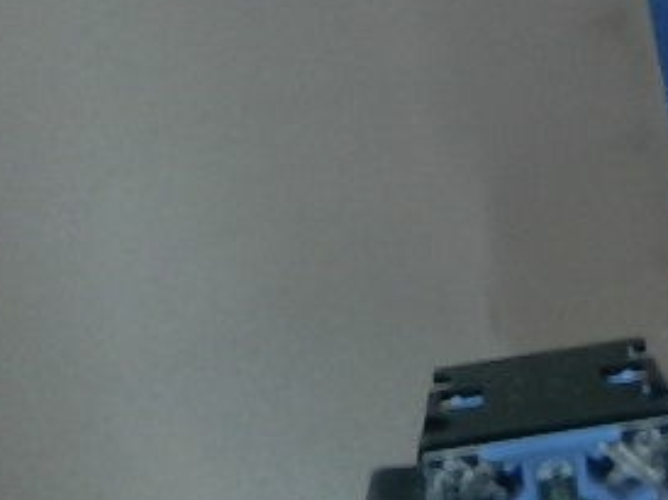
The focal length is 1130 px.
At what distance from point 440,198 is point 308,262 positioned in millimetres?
26

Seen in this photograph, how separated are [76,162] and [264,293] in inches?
1.61

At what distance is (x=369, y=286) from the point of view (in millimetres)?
200

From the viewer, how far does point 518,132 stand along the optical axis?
0.189m

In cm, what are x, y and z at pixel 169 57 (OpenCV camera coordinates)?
(-2.9, -3.4, 20.0)

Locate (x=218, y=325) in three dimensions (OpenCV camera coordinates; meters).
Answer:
(-0.020, 0.013, 0.208)

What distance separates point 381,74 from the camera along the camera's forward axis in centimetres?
19.2

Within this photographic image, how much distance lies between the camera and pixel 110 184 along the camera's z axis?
0.679 ft

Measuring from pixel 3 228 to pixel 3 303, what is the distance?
14 mm

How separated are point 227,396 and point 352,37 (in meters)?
0.068

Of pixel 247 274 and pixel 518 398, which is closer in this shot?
pixel 518 398

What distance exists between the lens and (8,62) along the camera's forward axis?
8.15 inches

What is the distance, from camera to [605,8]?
181mm

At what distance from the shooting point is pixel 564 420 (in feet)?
0.496

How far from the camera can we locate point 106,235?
20.9 centimetres

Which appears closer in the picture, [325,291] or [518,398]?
[518,398]

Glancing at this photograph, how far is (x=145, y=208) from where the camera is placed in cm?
20.6

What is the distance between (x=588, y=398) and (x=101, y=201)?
97 mm

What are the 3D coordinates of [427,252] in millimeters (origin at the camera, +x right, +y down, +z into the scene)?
(16, 0, 196)
